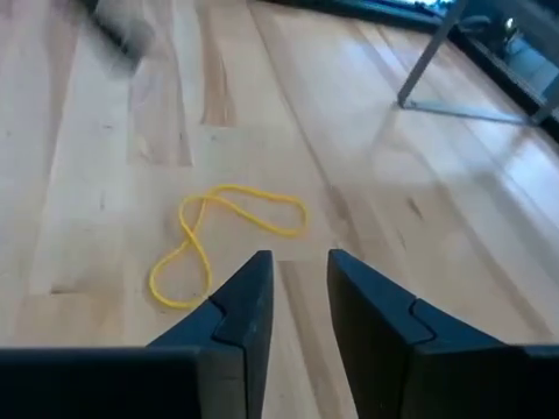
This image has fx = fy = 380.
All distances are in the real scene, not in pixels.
Compute the norm of the vector from the point at x=257, y=306 to the point at x=29, y=157. 22.5 centimeters
Could you estimate how far the point at x=241, y=192 is from the camera? 26.3 centimeters
what is distance of the point at x=29, y=157 to the camera 23.0 centimeters
Which one is more distant from the lens: the point at x=341, y=32 or the point at x=257, y=306? The point at x=341, y=32
Which sits closer to the camera, the point at x=228, y=289 or the point at x=488, y=154, in this frame? The point at x=228, y=289
Is the point at x=298, y=76 less than 20 centimeters from the camera? No
How far from the point at x=488, y=154 is the point at x=341, y=32? 25.0 centimeters
